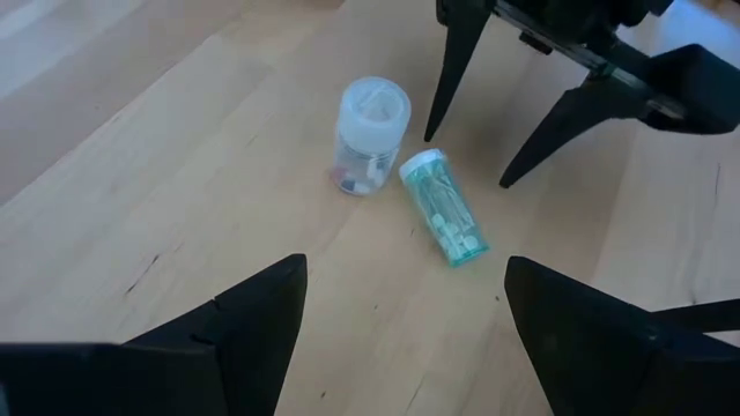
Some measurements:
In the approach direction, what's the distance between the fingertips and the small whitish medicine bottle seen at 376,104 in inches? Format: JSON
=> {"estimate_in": 3.0}
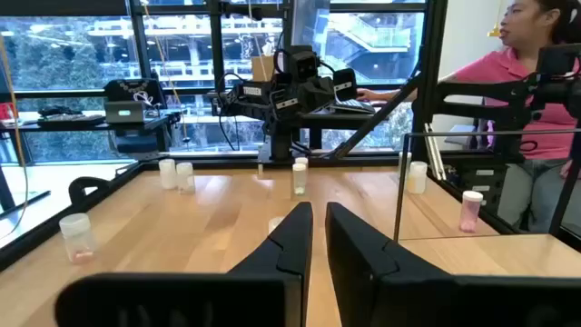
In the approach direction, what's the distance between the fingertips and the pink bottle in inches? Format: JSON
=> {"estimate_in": 12.2}
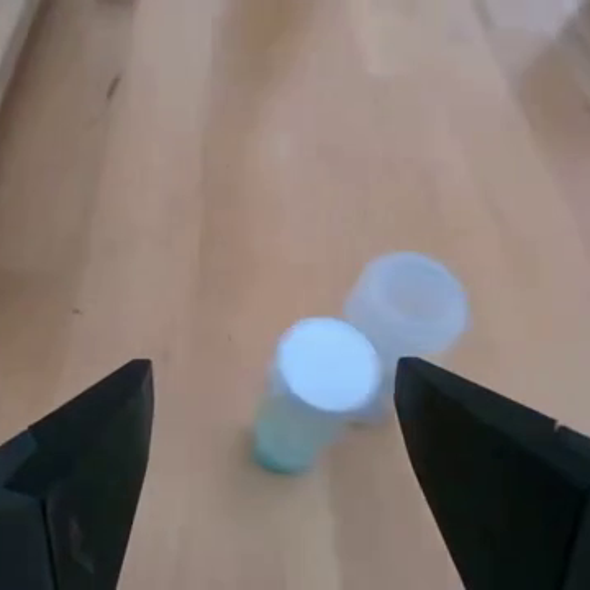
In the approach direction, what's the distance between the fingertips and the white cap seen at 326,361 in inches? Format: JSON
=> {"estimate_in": 0.9}
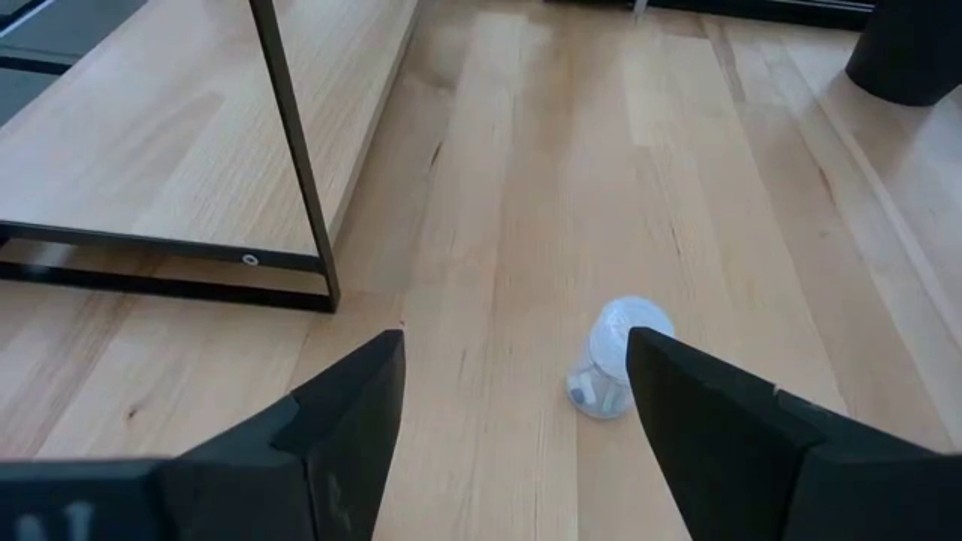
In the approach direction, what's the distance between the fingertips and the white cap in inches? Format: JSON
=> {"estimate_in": 3.4}
